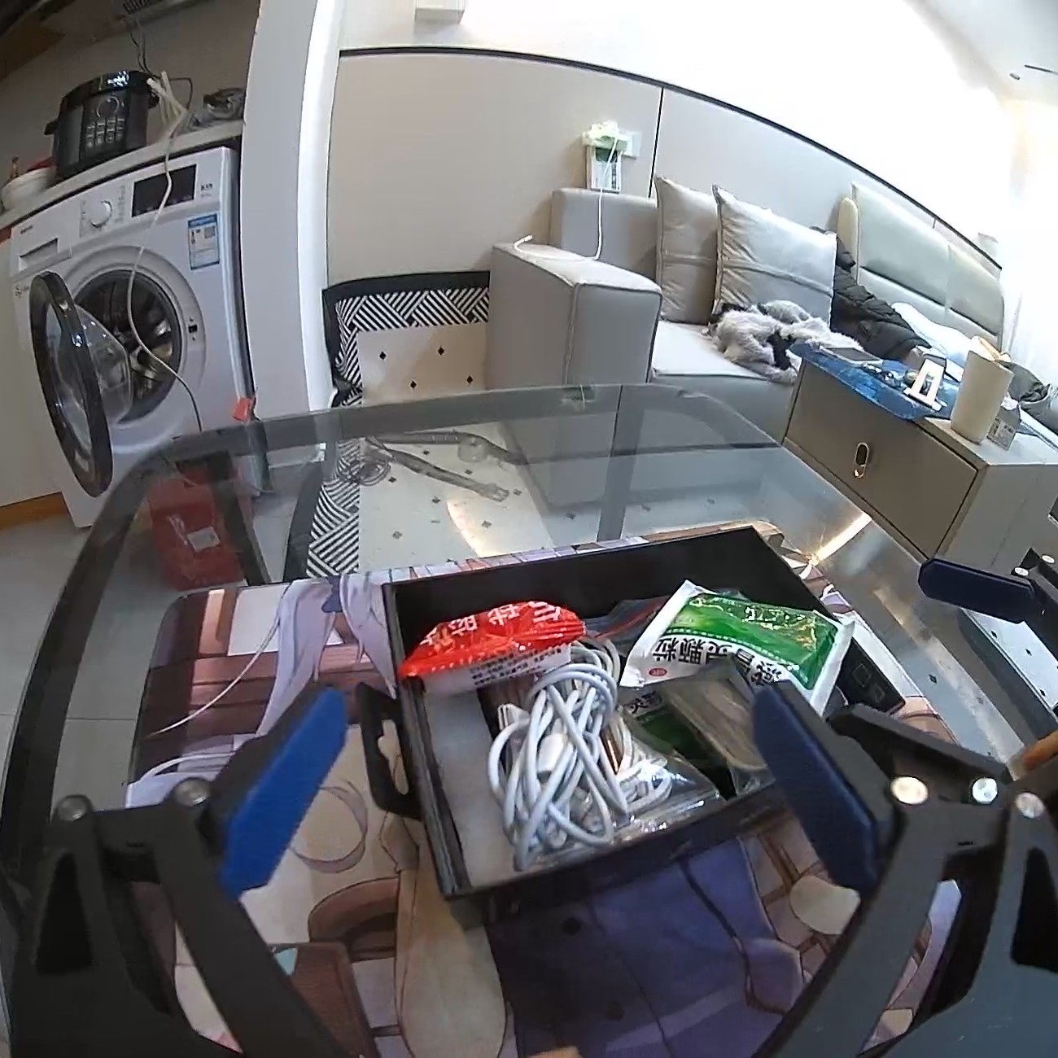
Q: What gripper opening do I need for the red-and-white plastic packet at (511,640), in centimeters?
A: 2.4cm.
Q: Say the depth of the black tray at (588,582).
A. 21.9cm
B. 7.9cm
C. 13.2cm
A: A
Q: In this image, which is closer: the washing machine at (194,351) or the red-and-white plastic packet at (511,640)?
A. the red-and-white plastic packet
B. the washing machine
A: A
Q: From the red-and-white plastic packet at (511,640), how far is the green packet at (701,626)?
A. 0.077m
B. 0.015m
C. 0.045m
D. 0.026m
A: A
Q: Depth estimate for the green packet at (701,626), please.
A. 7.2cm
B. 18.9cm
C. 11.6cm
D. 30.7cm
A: B
